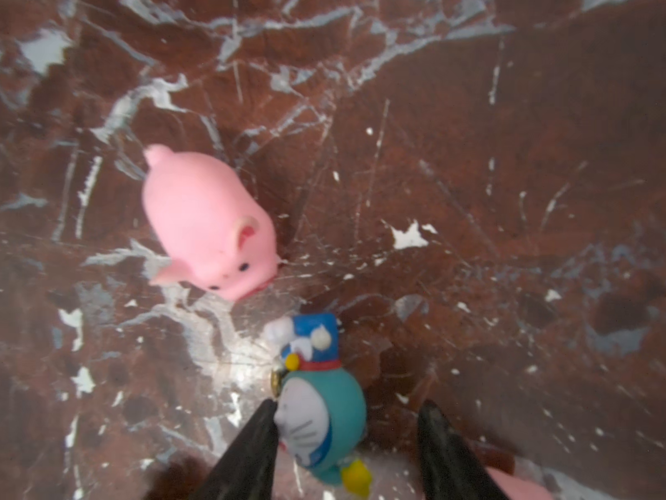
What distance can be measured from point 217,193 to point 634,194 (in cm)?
13.3

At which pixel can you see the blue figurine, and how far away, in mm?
(323, 416), 82 mm

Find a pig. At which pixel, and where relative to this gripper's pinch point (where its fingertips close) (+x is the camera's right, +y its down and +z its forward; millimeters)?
(210, 229), offset (-38, -57, -11)

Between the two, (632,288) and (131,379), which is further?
(131,379)

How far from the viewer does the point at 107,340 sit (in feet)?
0.388

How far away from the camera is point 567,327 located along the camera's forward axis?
0.092 m

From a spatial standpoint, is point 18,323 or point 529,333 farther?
point 18,323

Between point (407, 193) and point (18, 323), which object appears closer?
point (407, 193)

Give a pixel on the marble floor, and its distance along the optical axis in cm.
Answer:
(561,173), 9.1 cm

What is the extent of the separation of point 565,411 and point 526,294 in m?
0.040

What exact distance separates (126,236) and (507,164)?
0.144m

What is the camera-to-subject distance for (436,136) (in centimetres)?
9.6

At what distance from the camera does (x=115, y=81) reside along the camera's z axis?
0.113 m

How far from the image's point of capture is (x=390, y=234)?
0.100 m

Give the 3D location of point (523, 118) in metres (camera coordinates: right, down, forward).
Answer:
(0.064, -0.041, 0.092)

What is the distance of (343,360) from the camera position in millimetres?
104

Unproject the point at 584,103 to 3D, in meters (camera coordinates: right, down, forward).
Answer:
(0.083, -0.045, 0.089)

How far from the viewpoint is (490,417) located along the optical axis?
9.7 cm

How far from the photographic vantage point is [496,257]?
0.095 m

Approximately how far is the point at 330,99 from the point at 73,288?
0.124 metres
